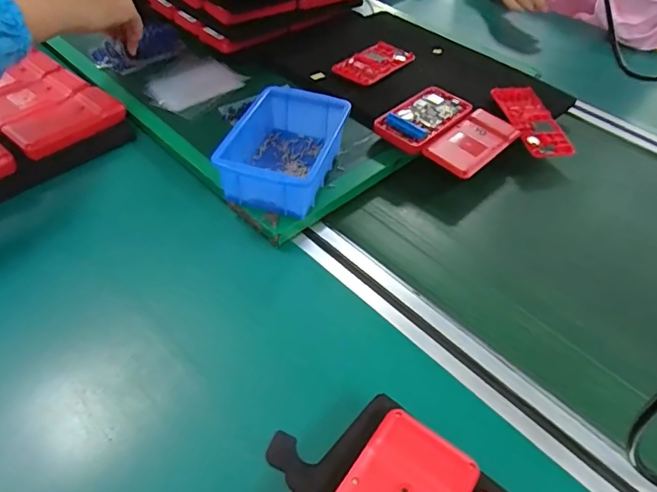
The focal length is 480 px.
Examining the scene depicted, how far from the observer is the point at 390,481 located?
271 mm

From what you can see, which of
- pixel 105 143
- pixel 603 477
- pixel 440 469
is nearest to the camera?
pixel 440 469

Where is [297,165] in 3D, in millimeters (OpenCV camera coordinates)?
(-33, -86, 510)

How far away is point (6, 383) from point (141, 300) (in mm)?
132

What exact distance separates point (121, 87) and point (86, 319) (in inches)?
11.36

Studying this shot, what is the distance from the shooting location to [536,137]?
0.56 metres

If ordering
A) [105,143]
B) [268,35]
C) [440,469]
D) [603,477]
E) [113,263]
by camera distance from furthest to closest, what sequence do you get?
[268,35], [105,143], [113,263], [603,477], [440,469]

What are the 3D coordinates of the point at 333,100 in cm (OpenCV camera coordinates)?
(0.6, -15.9, 51.9)

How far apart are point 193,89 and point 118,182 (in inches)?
6.58

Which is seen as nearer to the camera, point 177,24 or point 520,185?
point 520,185

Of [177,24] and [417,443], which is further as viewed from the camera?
[177,24]

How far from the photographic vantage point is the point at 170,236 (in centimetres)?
50.0

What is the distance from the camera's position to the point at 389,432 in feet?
0.95

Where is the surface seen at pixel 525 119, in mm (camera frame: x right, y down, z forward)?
(242, -156, 586)

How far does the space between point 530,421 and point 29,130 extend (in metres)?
0.58

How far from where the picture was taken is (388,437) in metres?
0.29

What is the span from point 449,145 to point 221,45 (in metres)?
0.34

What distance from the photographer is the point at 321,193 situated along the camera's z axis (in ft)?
1.60

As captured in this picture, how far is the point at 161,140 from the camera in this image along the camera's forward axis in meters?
0.54

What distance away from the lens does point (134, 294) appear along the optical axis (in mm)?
492

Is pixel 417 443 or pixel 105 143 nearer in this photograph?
pixel 417 443

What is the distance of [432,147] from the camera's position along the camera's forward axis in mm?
527

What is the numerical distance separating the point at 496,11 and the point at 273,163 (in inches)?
27.43
